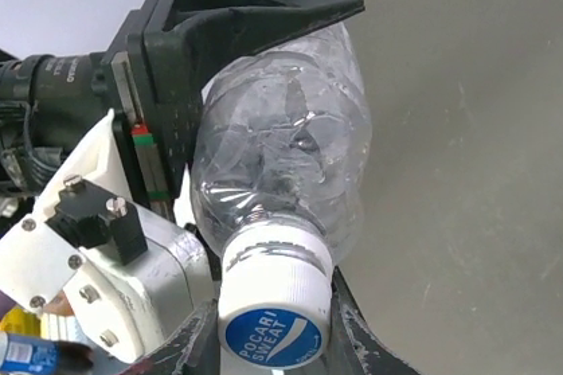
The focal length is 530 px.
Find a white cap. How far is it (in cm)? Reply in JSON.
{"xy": [277, 295], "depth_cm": 12.6}
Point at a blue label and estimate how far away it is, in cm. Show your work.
Location: (273, 338)
Edge pixels: (226, 338), (321, 338)
Apparent size = 321 - 226 = 95 px
Real size ≈ 2.4 cm
Distance from the camera = focal length · real size / apparent size = 530 · 2.4 / 95 = 13.4 cm
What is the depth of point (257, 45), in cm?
19.8
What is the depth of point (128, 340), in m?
0.153
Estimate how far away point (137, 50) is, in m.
0.155
